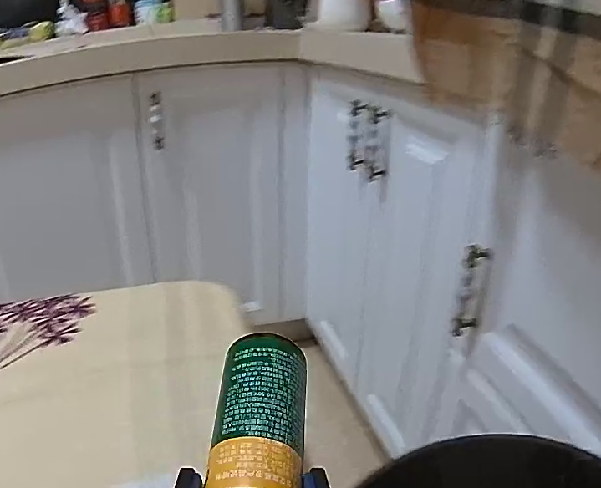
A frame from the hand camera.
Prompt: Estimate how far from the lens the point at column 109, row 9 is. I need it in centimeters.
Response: 142

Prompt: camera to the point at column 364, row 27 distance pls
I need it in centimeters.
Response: 121

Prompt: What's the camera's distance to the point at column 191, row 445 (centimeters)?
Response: 22

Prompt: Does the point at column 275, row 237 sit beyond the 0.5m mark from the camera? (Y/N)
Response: Y

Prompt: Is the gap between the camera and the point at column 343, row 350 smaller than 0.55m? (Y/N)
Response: N

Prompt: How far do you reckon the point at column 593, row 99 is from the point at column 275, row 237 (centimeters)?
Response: 93

